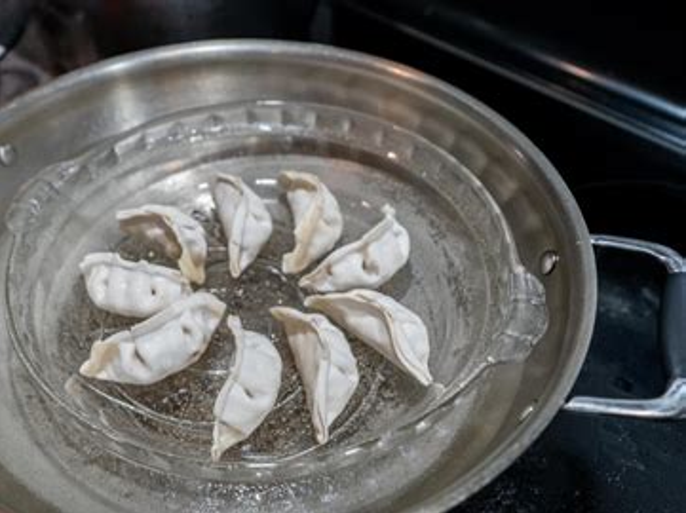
From the dumpling at (246, 388) to the spot at pixel (116, 280) it is 4 inches.
Between the spot at pixel (61, 14) and the dumpling at (246, 388), the nearer to the camera turns out to be the dumpling at (246, 388).
The spot at pixel (521, 215) is at a depth of 29 inches.
Seen from the camera, the spot at pixel (116, 280) lies at a depth of 29 inches.
Seen from the camera, the spot at pixel (27, 479) lies at a depth of 26 inches.
The real-world distance between the spot at pixel (521, 215) and the spot at pixel (61, 14) is approximately 16 inches.
